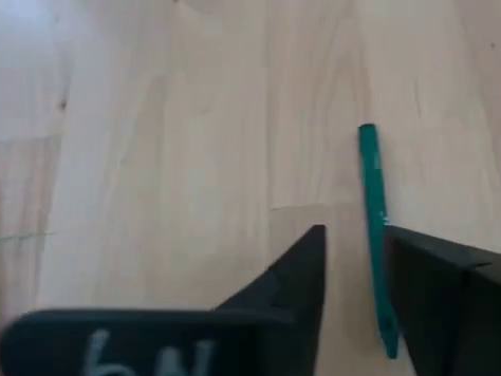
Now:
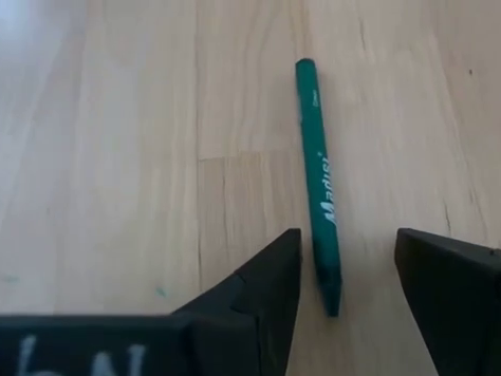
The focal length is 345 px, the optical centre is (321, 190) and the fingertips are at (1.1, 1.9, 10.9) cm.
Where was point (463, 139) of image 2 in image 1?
out of view
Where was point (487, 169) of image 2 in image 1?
out of view
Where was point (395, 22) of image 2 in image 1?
[446, 91]
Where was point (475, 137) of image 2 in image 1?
out of view
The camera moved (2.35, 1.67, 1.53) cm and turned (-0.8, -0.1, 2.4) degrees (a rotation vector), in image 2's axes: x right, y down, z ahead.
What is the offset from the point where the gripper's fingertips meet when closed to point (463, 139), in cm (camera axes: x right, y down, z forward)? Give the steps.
In image 1: out of view, so can't triangulate
Depth ≈ 11.6 cm
Right of the camera = (x − centre x) × depth ÷ focal length = (463 − 321) × 11.6 ÷ 345 = 4.8 cm
Down from the camera = (y − centre y) × depth ÷ focal length = (139 − 190) × 11.6 ÷ 345 = -1.7 cm
From the fingertips = (right, down, depth) − fingertips = (4.8, -1.7, 11.6) − (1.1, 1.9, 10.9) = (3.7, -3.6, 0.7) cm
If I closed now, would that point be between the fingertips? no
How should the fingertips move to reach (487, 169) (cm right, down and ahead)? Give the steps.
In image 1: out of view, so can't triangulate
Depth ≈ 11.3 cm
Right of the camera = (x − centre x) × depth ÷ focal length = (487 − 321) × 11.3 ÷ 345 = 5.4 cm
Down from the camera = (y − centre y) × depth ÷ focal length = (169 − 190) × 11.3 ÷ 345 = -0.7 cm
From the fingertips = (right, down, depth) − fingertips = (5.4, -0.7, 11.3) − (1.1, 1.9, 10.9) = (4.3, -2.6, 0.4) cm
If I closed now, would that point be between the fingertips? no
